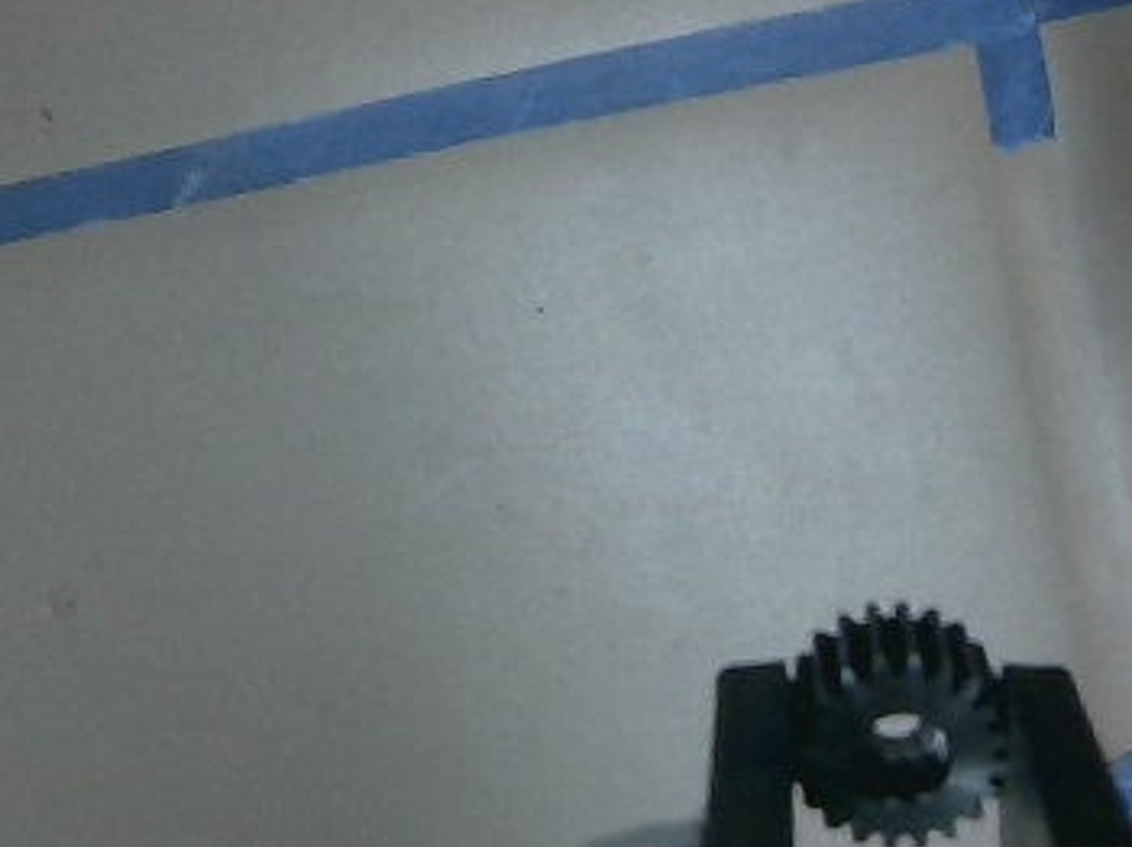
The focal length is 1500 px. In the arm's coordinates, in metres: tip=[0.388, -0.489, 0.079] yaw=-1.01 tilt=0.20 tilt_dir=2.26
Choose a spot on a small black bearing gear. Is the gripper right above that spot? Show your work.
Small black bearing gear: pixel (900, 719)
Going straight down, the gripper lands at: (893, 761)
Gap right in the image ≈ 0.002 m
Gap up in the image ≈ 0.008 m
Image right, in the arm's axes = (cos(yaw), sin(yaw)) = (cos(-1.01), sin(-1.01)) = (0.532, -0.847)
Image up, in the arm's axes = (-sin(yaw), cos(yaw)) = (0.847, 0.532)
Move = gap right * image right + gap up * image up = 0.002 * (0.532, -0.847) + 0.008 * (0.847, 0.532) = (0.008, 0.003) m
Target = tip + move = (0.388, -0.489) + (0.008, 0.003) = (0.396, -0.486) m
Length of the move = sqrt(0.008^2 + 0.003^2) = 0.009 m
Lined up (within 0.02 m)? 0.009 < 0.02, so yes
